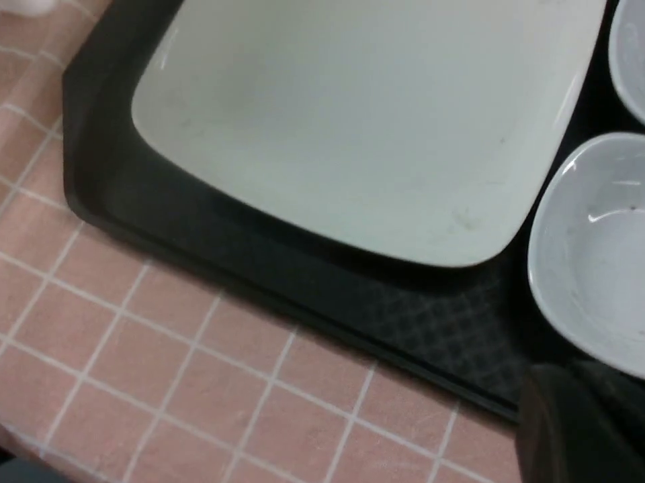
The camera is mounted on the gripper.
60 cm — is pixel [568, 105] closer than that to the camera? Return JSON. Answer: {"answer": true}
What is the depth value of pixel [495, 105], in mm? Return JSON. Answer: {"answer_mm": 373}
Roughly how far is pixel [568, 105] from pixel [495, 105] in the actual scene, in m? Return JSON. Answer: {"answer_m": 0.043}
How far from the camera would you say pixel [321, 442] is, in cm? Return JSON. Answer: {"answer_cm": 32.0}
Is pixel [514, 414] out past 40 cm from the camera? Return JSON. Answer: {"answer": false}
